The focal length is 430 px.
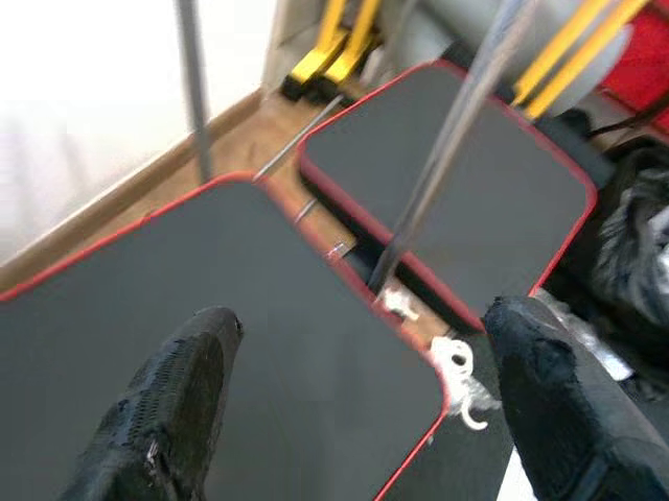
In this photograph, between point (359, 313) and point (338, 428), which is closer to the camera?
point (338, 428)

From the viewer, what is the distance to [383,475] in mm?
297

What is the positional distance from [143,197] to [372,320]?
0.745 metres

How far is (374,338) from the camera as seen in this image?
34.8cm

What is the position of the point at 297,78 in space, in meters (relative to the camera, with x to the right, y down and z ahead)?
(-0.112, -0.477, 1.177)

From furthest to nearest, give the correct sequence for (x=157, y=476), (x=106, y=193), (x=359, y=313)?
1. (x=106, y=193)
2. (x=359, y=313)
3. (x=157, y=476)

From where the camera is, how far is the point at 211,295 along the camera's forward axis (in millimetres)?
329

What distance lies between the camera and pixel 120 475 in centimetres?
5.7

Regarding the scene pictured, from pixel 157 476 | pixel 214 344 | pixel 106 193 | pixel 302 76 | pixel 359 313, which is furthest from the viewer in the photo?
pixel 302 76

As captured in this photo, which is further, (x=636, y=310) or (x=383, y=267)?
(x=636, y=310)

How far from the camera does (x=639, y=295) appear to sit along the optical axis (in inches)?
32.08

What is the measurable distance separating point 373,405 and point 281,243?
0.499ft

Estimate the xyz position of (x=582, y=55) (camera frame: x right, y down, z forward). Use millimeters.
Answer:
(575, -456, 988)

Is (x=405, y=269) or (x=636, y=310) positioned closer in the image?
(x=405, y=269)

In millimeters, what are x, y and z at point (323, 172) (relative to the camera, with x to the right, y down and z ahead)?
(-15, -80, 439)

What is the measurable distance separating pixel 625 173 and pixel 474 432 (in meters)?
0.672

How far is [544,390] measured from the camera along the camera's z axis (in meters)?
0.075

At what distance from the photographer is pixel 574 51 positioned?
1.004 metres

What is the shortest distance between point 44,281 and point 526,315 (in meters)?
0.331

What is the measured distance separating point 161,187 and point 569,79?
1.001 metres

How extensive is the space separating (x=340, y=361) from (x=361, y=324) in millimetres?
38

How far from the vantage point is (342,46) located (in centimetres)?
128.4

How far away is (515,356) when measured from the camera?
3.38 inches
